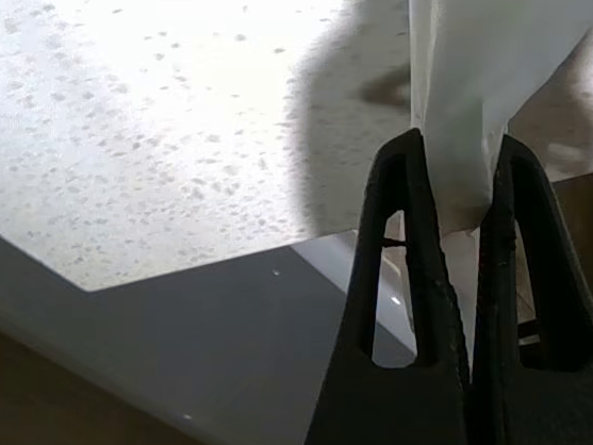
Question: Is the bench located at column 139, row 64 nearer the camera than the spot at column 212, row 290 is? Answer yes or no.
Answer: Yes.

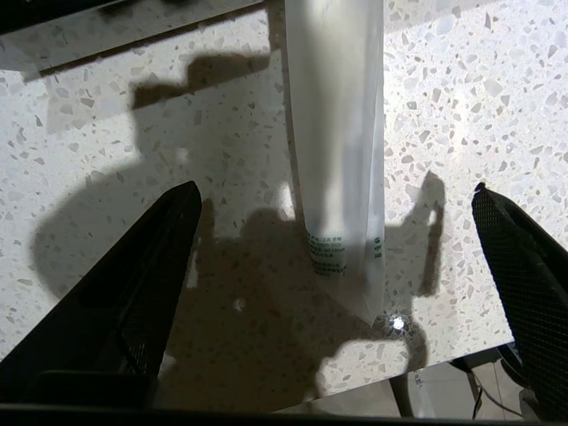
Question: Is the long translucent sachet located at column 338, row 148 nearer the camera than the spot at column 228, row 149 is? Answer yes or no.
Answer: Yes.

